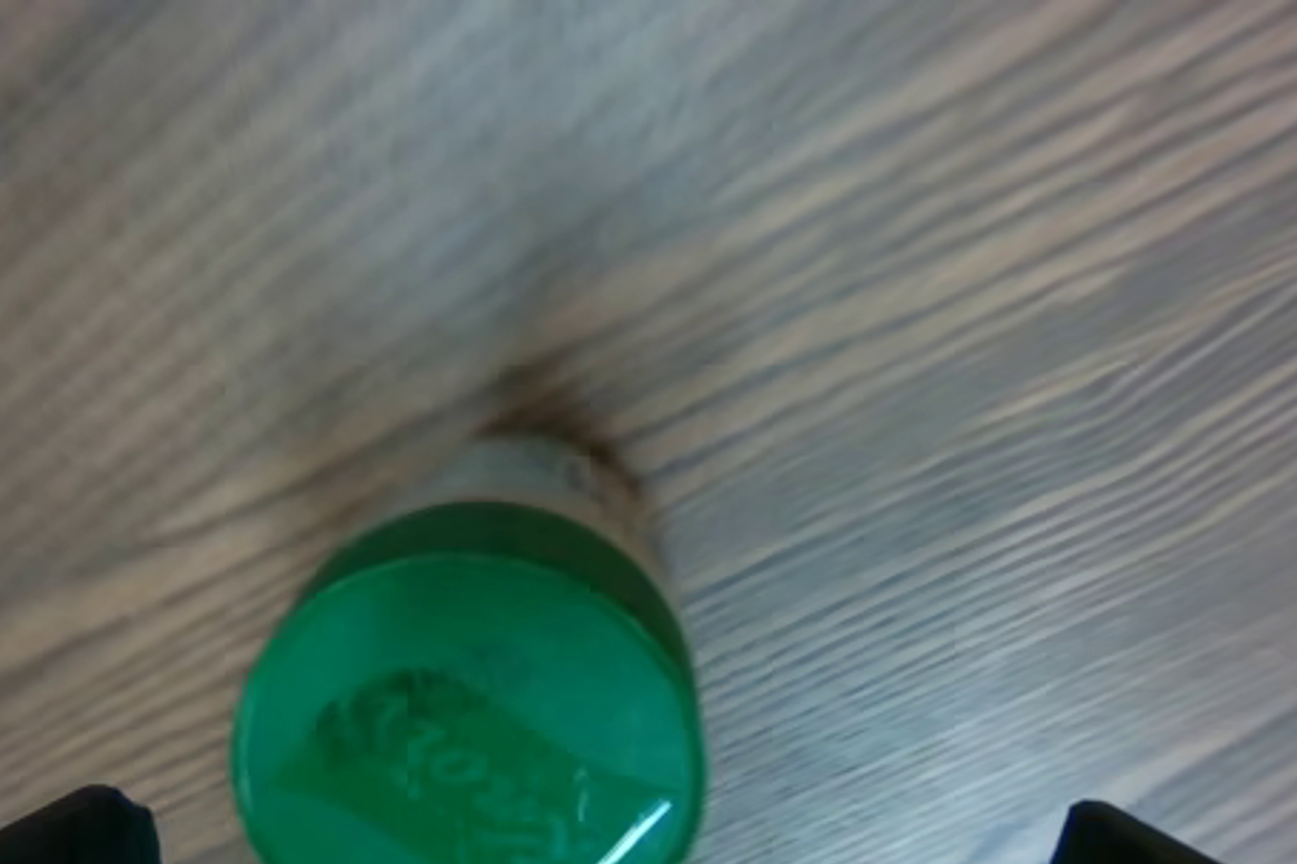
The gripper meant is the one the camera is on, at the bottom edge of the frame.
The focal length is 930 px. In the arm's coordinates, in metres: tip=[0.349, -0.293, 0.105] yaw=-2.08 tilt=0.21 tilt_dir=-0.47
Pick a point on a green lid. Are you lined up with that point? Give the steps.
Green lid: at (468, 734)
Spot straight below the gripper: (588, 725)
Error right in the image ≈ -0.015 m
Error up in the image ≈ -0.002 m
Image right, in the arm's axes = (cos(yaw), sin(yaw)) = (cos(-2.08), sin(-2.08)) = (-0.487, -0.873)
Image up, in the arm's axes = (-sin(yaw), cos(yaw)) = (0.873, -0.487)
Move = error right · image right + error up · image up = -0.015 · (-0.487, -0.873) + (-0.002) · (0.873, -0.487) = (0.006, 0.014) m
New position = tip + move = (0.349, -0.293) + (0.006, 0.014) = (0.355, -0.279) m
Distance to move = √(0.006² + 0.014²) = 0.015 m
Lined up (within 0.02 m)? 0.015 < 0.02, so yes
